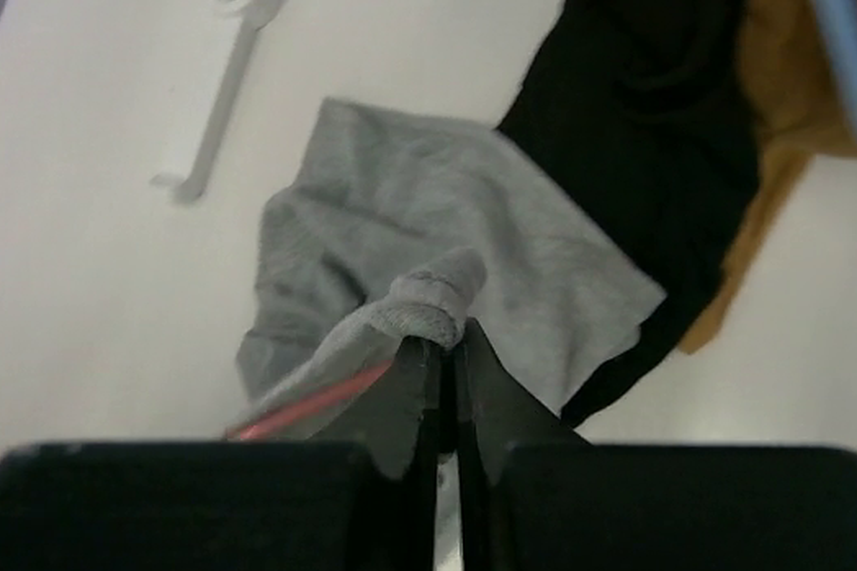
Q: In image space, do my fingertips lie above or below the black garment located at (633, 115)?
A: In the shot, the fingertips are below the black garment located at (633, 115).
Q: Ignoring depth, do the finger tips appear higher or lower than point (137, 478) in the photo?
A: In the photo, the finger tips appear higher than point (137, 478).
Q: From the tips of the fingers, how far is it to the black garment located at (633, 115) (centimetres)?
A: Measured from the fingertips, the black garment located at (633, 115) is 21.7 centimetres away.
